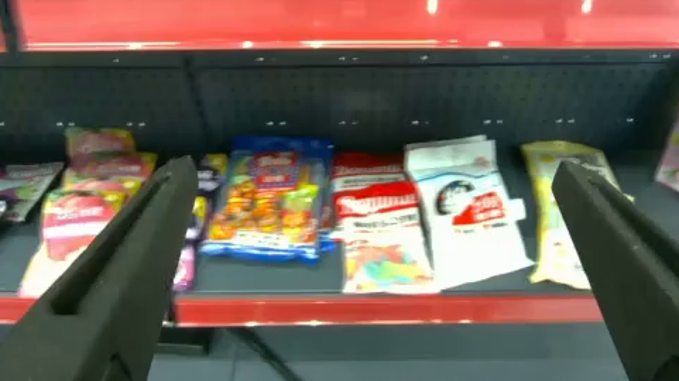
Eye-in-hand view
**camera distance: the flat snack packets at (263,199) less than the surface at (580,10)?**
nope

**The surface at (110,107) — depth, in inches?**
about 29.4 in

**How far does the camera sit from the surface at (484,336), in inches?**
about 38.2 in

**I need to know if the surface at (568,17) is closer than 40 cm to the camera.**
yep

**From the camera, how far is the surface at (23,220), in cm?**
about 70.3 cm

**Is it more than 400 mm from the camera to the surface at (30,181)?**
yep

